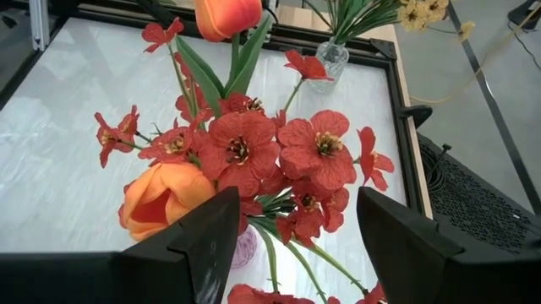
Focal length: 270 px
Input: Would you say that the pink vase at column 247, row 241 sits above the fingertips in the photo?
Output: Nope.
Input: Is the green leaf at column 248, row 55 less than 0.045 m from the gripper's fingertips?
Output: Nope.
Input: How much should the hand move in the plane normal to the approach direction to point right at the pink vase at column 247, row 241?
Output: 0.050 m left, 0.200 m down.
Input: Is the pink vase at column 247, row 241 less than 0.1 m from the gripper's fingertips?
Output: Nope.
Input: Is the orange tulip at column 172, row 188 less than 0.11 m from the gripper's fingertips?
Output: Yep.
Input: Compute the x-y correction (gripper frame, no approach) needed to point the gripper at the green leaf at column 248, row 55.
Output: 0.026 m left, 0.053 m up.
